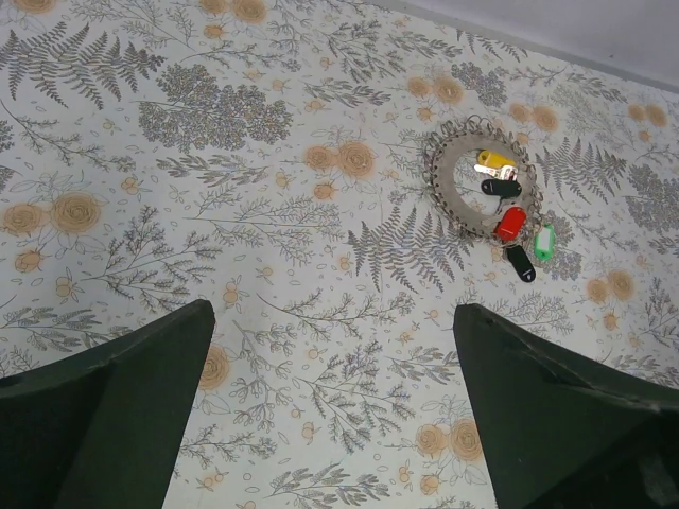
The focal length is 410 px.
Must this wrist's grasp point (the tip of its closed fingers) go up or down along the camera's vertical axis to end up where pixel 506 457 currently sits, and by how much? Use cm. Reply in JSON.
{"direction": "down", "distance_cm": 3.3}

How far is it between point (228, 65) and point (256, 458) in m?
0.400

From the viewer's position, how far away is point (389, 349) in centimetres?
40.9

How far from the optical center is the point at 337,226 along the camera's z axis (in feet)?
1.413

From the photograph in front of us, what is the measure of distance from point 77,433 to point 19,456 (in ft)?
0.042

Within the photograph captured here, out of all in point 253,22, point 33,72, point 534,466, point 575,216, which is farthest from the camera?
point 575,216

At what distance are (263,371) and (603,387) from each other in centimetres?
32.9

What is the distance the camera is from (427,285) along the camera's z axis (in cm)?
43.9

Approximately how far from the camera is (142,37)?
0.432m

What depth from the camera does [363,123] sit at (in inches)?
18.71

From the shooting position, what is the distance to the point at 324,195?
0.436 metres

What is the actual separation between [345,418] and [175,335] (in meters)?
0.296

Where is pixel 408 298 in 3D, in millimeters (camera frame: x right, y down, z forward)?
(69, 40, 429)

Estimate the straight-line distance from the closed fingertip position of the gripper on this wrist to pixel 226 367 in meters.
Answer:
0.249

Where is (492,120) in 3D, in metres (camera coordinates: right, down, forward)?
(0.195, -0.181, 0.530)

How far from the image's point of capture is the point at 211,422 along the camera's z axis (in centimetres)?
35.0

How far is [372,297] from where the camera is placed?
1.375ft

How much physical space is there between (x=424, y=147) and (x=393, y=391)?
0.917 feet

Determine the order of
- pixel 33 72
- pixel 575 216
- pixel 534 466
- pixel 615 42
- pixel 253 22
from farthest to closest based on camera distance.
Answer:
pixel 615 42 > pixel 575 216 > pixel 253 22 > pixel 33 72 > pixel 534 466

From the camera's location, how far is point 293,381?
37.6 cm

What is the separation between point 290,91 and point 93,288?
286 millimetres

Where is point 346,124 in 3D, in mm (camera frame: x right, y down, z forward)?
(5, -154, 469)

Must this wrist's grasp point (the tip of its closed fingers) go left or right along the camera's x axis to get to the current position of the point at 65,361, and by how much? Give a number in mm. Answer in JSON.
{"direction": "left", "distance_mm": 56}

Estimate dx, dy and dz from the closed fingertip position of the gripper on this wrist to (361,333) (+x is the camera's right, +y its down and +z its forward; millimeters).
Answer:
(23, 53, 257)

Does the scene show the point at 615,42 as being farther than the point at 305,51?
Yes

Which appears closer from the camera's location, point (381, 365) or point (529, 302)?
point (381, 365)

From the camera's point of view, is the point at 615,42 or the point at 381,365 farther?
the point at 615,42
